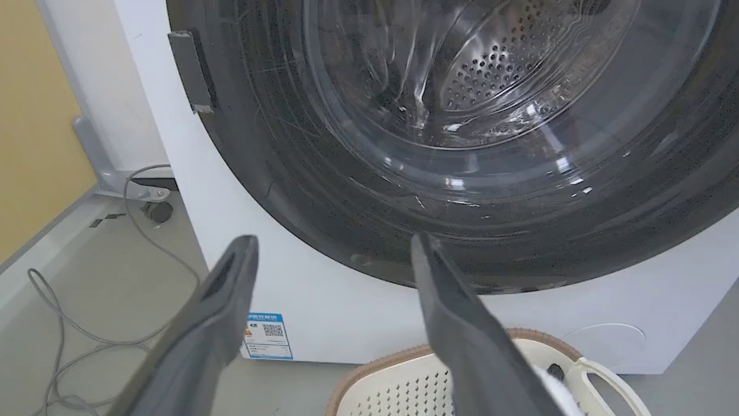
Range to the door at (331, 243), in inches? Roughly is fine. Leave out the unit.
15
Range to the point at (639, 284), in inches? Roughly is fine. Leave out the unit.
17
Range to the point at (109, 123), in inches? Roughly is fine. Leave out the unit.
36
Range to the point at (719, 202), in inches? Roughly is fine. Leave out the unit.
13
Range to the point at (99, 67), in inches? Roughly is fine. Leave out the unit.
33
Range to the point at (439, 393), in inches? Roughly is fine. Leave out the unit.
19
